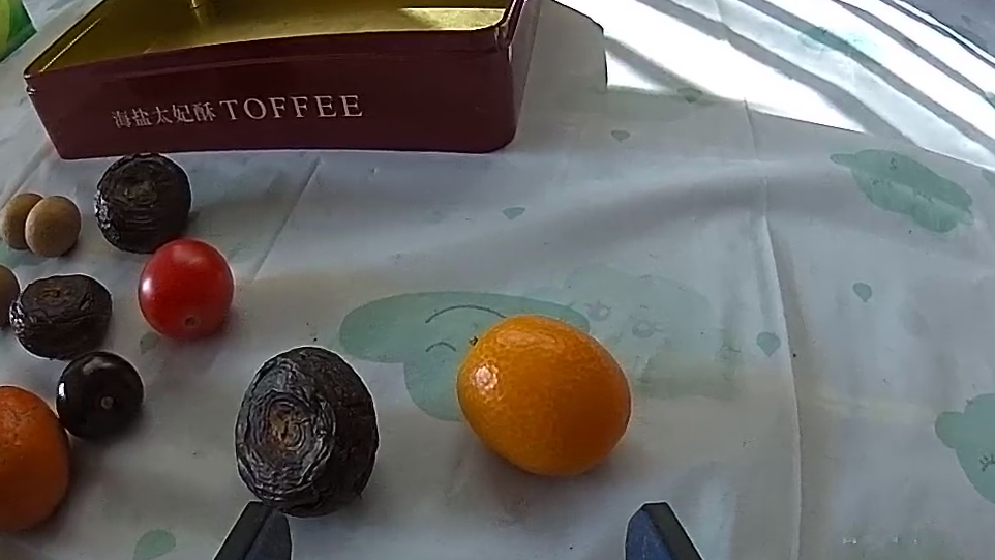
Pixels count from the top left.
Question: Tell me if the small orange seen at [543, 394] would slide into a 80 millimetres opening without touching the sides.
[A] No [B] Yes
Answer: B

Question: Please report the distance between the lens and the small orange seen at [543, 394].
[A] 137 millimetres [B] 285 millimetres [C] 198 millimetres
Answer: A

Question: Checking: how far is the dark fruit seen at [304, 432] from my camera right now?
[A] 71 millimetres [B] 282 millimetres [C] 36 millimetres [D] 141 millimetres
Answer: D

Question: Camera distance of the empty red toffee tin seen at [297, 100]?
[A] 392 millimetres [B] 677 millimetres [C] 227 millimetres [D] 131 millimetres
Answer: C

